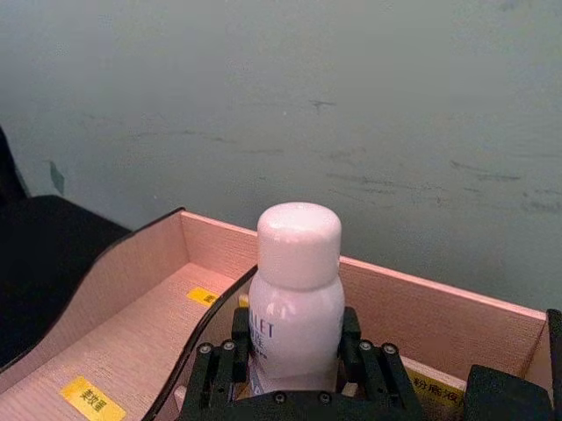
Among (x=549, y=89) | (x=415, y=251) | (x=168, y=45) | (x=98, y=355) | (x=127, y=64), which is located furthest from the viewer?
(x=127, y=64)

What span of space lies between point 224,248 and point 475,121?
0.207 m

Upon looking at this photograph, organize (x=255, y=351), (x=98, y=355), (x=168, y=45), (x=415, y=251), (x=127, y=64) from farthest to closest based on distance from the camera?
(x=127, y=64) > (x=168, y=45) > (x=415, y=251) > (x=98, y=355) > (x=255, y=351)

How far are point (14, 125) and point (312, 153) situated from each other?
72.0cm

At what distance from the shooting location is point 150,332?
0.253 m

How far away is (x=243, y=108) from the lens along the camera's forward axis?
1.068ft

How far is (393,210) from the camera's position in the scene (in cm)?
27.7

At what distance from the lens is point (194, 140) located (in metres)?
0.388

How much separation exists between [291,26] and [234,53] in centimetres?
6.5

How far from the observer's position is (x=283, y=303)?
0.131m

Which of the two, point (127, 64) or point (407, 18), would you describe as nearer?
point (407, 18)

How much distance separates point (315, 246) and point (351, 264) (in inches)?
4.33

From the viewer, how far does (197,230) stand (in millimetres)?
304

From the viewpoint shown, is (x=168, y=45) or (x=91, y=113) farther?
(x=91, y=113)

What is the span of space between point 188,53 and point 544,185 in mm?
315

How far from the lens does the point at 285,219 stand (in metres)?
0.129

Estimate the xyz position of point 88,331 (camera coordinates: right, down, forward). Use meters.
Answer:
(-0.142, 0.090, 0.255)

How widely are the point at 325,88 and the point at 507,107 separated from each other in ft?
0.406

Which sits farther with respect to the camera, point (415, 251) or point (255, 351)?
point (415, 251)

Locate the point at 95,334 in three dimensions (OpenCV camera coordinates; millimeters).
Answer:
(-136, 92, 253)

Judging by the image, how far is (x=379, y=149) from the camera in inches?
10.32

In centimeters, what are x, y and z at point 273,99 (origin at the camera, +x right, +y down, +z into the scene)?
(-0.5, -9.7, 30.1)

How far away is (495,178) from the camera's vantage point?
0.733 ft
